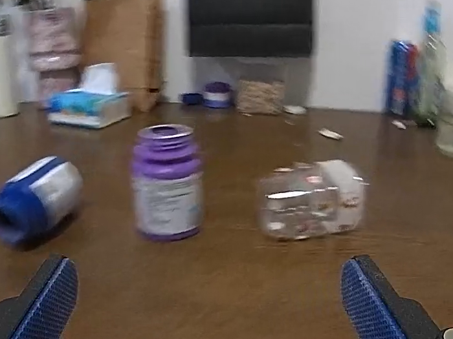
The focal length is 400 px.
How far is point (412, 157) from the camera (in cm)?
56.6
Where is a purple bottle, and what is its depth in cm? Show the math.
Pixel: (166, 163)
Edges: (132, 182), (200, 182)
Size in the image = 200 − 132 = 68 px
Physical size ≈ 6.2 cm
Distance from the camera = focal length × physical size / size in the image = 400 × 6.2 / 68 = 36.5 cm
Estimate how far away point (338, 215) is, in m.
0.352
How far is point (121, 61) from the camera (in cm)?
84.6
